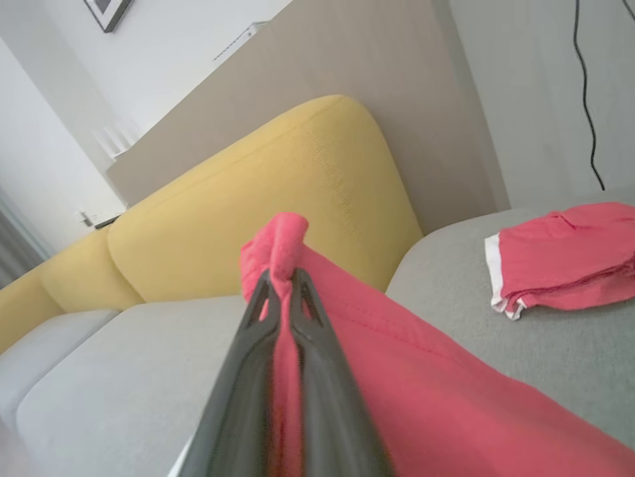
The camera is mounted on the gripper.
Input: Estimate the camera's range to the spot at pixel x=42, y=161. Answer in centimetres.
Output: 165 cm
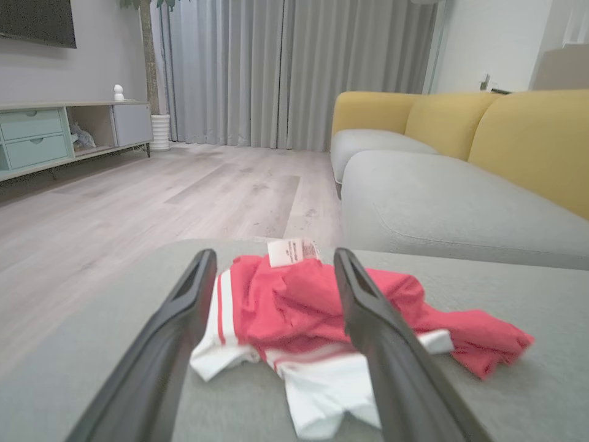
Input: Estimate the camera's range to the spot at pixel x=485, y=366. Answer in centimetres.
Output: 23 cm
